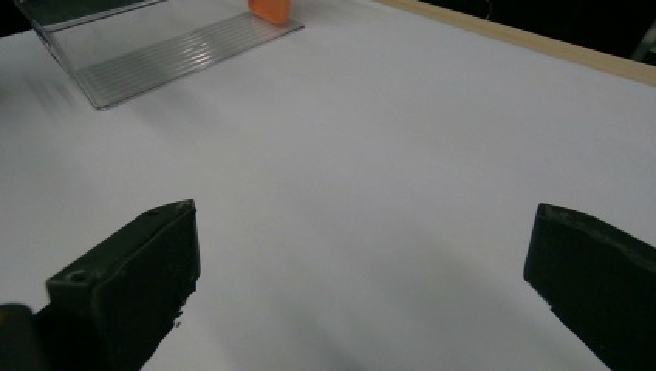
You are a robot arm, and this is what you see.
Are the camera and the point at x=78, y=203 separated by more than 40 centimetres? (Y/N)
N.
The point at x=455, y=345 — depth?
16.0 centimetres.
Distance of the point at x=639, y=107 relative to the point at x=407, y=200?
22.7 centimetres.
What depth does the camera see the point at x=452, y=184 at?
23.0 centimetres.
